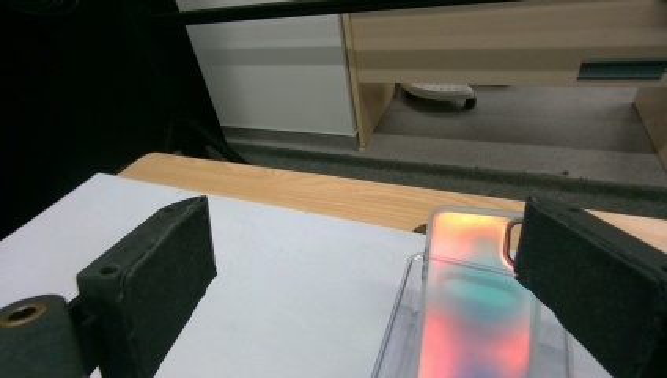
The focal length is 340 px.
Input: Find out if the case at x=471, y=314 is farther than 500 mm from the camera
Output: Nope
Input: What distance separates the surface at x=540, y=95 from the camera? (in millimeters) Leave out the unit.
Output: 1781
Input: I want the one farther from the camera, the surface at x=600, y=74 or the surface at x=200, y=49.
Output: surface at x=200, y=49
